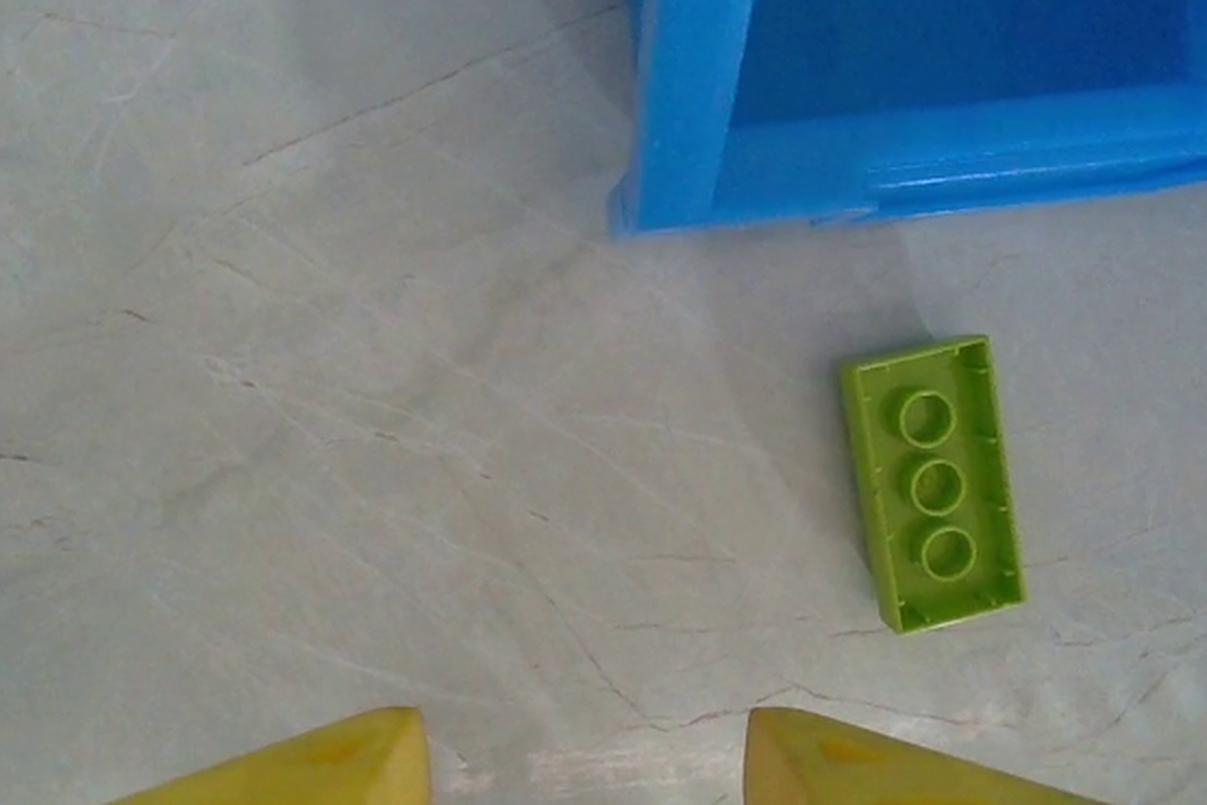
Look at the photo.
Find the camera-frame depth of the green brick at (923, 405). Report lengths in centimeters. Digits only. 19.2
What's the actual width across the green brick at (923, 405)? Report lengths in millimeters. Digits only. 33
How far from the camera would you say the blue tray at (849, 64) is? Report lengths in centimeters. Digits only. 18.7
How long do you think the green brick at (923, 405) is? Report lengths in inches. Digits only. 2.5
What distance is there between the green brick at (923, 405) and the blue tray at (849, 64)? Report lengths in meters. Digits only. 0.077
